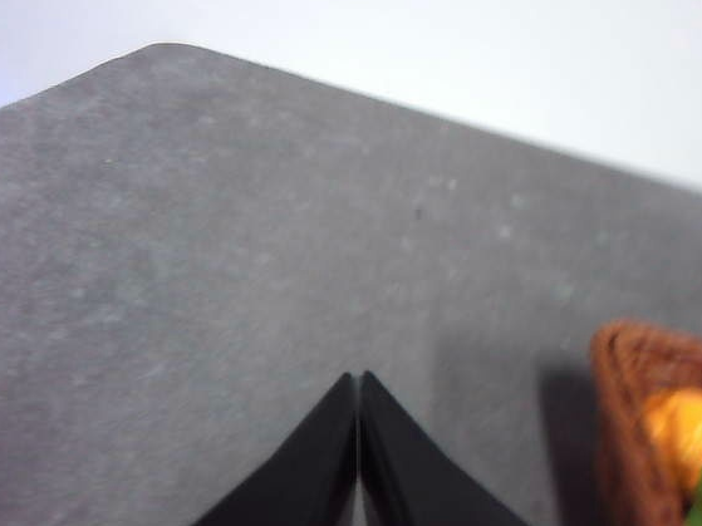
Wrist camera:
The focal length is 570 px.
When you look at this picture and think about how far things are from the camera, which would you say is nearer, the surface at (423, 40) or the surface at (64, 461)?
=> the surface at (64, 461)
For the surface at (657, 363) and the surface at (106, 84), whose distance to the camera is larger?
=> the surface at (106, 84)
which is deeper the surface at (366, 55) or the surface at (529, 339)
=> the surface at (366, 55)
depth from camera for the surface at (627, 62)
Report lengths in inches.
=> approx. 26.0 inches
